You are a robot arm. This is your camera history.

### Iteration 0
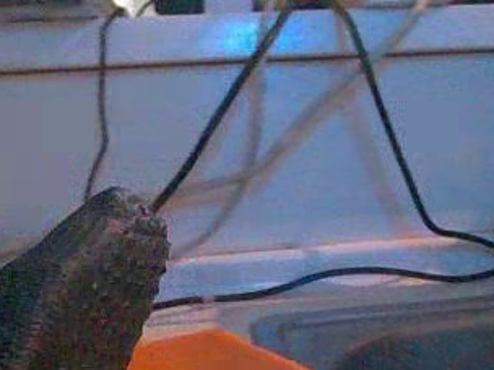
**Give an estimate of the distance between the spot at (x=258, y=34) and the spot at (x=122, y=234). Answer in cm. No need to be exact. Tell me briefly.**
My estimate is 45 centimeters.

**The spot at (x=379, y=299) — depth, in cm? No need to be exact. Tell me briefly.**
Its depth is about 54 centimeters.

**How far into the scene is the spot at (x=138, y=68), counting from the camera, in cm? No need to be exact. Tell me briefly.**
Its depth is about 54 centimeters.

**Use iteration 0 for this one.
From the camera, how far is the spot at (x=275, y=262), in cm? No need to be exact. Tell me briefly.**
About 57 centimeters from the camera.

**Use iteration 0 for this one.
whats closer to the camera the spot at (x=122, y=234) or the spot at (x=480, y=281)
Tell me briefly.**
The spot at (x=122, y=234).


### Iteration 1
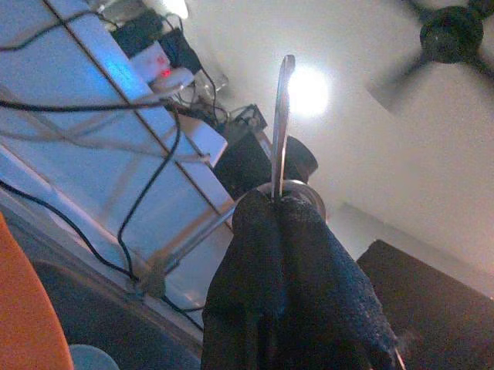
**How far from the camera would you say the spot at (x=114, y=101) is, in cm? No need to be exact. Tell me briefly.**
I'd say 45 centimeters.

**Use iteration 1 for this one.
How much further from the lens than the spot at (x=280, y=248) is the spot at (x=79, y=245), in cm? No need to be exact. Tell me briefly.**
About 41 centimeters further away.


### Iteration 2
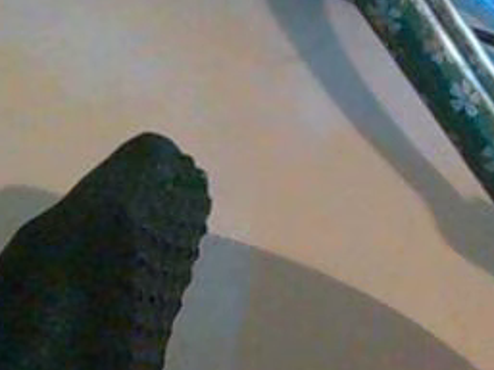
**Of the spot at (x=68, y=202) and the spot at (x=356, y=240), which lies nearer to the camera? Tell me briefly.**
Going with the spot at (x=68, y=202).

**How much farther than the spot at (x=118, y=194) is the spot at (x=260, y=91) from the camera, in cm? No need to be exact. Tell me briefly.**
16 centimeters, approximately.

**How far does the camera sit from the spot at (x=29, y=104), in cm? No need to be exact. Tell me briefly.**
19 centimeters or so.

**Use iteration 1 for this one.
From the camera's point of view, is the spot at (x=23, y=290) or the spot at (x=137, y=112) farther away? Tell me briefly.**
It would be the spot at (x=137, y=112).

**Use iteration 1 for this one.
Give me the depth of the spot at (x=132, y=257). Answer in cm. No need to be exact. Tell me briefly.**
I'd say 54 centimeters.

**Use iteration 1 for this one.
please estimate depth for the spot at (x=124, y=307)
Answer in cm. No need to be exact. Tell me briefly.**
The spot at (x=124, y=307) sits about 49 centimeters away.

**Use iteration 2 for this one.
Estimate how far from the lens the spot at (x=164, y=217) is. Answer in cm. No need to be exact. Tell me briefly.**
About 9 centimeters from the camera.

